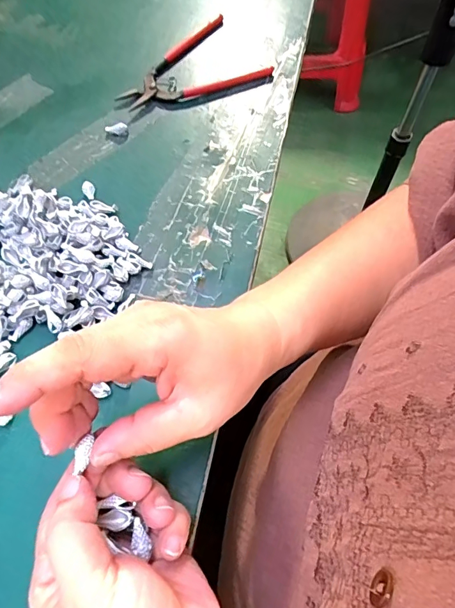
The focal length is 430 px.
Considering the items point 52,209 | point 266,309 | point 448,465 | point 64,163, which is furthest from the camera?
point 64,163

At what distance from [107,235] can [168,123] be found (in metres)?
0.139

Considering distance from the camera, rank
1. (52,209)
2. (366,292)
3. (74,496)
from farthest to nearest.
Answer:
(52,209), (366,292), (74,496)

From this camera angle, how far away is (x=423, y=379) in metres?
0.176

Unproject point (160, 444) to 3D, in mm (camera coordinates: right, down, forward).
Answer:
(-32, 66, 205)

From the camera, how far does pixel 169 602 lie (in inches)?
6.96

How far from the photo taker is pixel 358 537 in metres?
0.176

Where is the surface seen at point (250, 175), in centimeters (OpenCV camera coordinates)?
(2.0, -11.1, 37.6)

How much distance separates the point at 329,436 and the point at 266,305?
75 millimetres

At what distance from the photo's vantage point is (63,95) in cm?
42.9

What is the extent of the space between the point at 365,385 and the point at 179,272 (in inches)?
6.83

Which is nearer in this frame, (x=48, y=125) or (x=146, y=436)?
(x=146, y=436)

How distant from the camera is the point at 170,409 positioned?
20.2cm

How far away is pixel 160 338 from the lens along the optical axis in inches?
7.23

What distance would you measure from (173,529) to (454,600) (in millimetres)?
123

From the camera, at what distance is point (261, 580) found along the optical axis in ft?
0.875

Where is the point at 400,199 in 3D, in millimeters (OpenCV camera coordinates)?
(119, -72, 298)

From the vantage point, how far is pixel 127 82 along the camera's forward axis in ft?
1.408

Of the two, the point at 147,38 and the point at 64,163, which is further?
the point at 147,38

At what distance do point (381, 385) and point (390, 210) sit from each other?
5.75 inches

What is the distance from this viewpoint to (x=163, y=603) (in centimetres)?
17.4

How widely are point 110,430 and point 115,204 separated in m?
0.215

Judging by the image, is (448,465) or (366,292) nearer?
(448,465)
